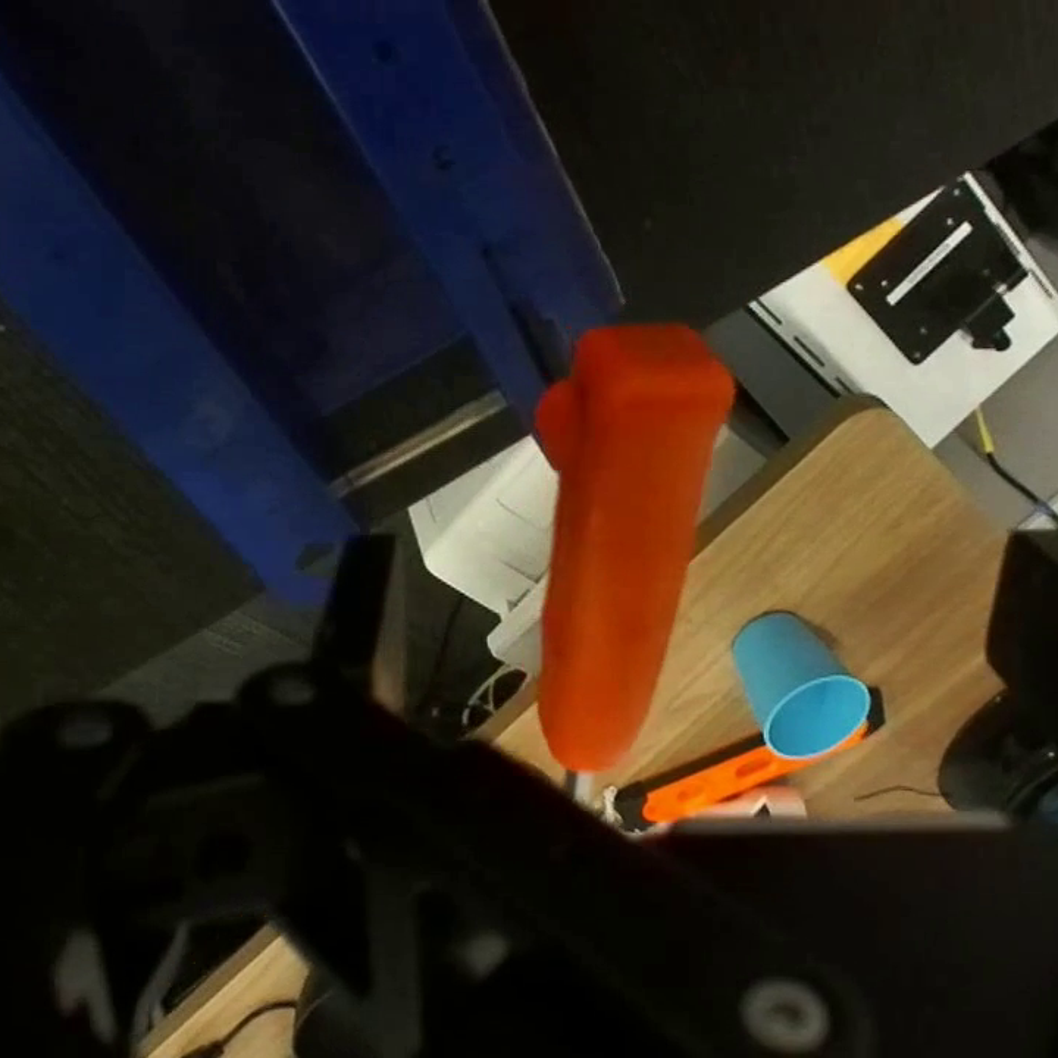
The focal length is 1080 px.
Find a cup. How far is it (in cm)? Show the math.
Pixel: (808, 700)
Endpoints: (738, 634), (842, 742)
Apparent size = √((842 - 738)² + (742 - 634)²) = 150 px
Physical size ≈ 10.4 cm
Depth = focal length × physical size / apparent size = 1080 × 10.4 / 150 = 74.9 cm
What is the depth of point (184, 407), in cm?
21.9
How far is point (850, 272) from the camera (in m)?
1.05
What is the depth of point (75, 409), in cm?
29.6
